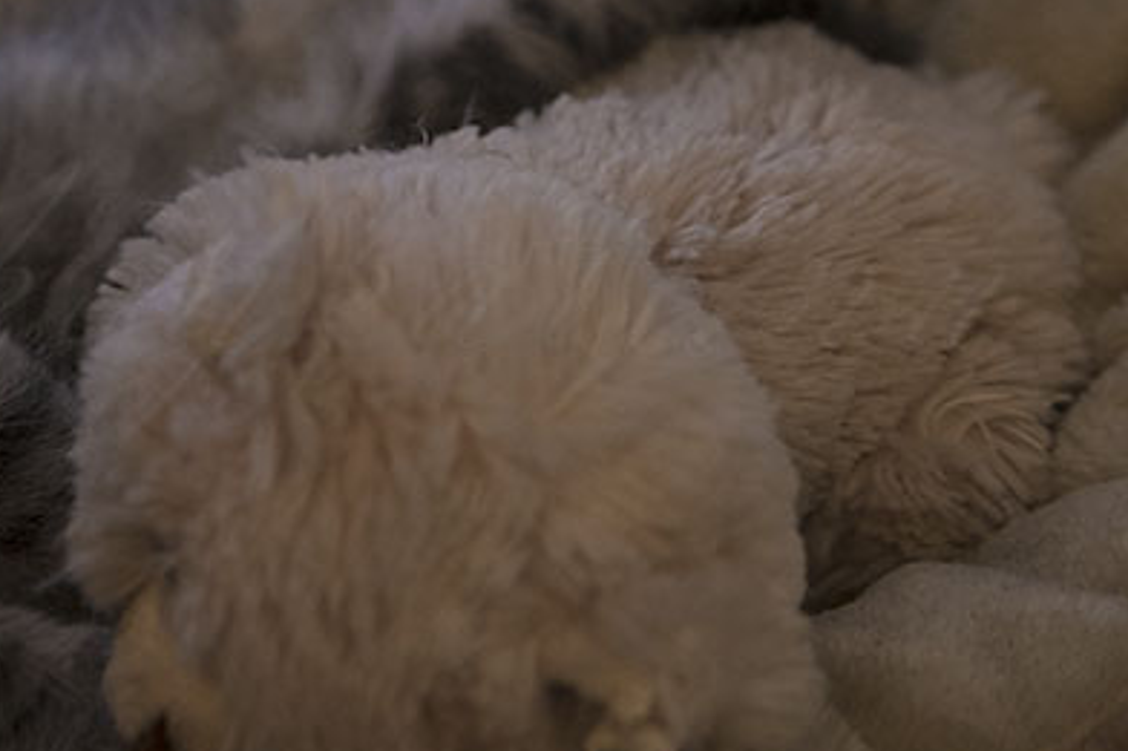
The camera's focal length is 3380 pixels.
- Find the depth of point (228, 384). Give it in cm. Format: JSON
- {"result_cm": 50.7}
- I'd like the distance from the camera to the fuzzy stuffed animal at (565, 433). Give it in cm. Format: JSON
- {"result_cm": 50.4}
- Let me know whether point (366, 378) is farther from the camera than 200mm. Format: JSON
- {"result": true}
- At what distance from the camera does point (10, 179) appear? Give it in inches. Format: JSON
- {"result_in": 26.9}
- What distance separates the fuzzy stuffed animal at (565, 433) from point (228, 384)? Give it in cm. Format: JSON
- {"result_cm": 5.1}
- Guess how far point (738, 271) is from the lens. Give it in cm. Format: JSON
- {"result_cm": 59.2}
